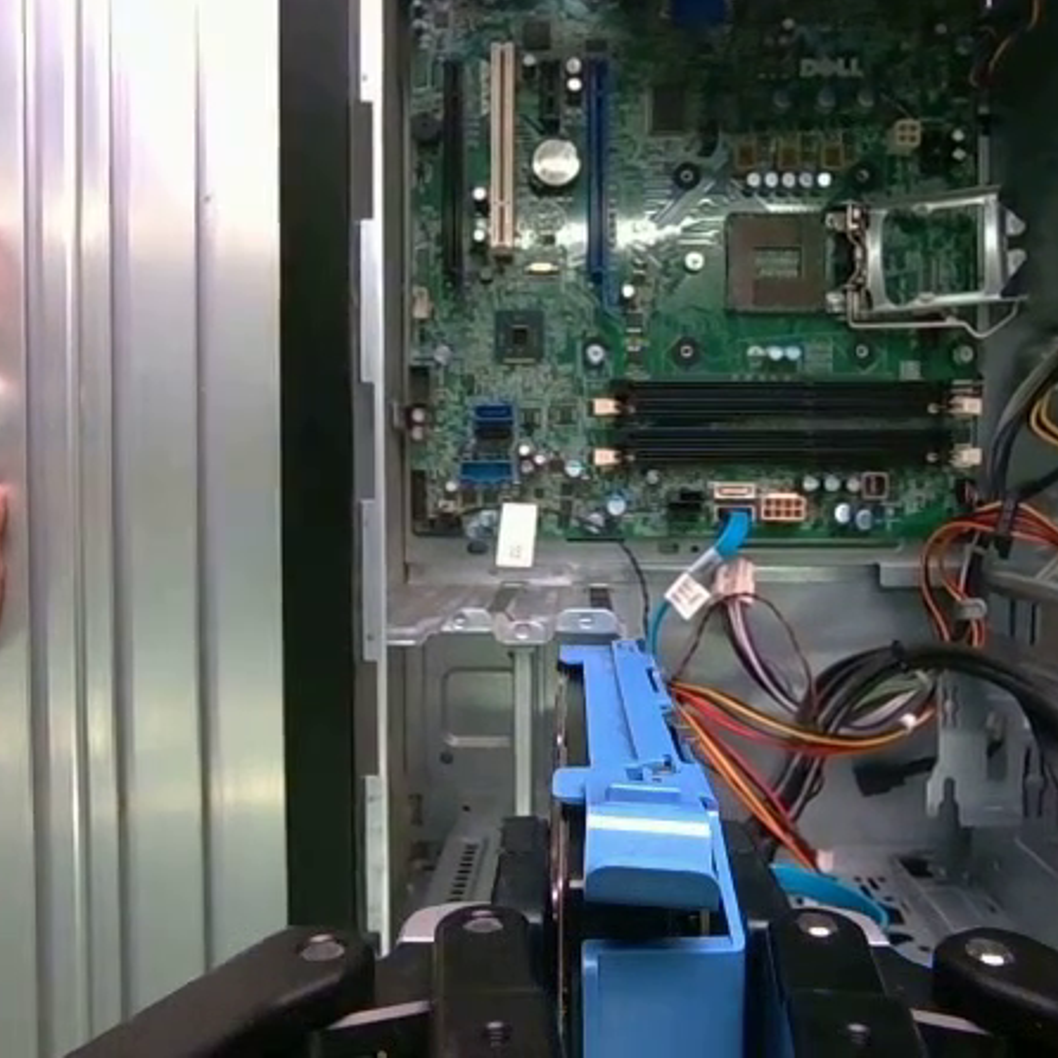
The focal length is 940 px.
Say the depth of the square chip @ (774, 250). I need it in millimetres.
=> 400 millimetres
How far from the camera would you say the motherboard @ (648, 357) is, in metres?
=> 0.402 metres
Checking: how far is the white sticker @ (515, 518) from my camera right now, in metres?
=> 0.349 metres
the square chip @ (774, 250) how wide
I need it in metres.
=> 0.041 metres
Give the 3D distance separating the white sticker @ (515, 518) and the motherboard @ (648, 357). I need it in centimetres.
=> 10.2 centimetres
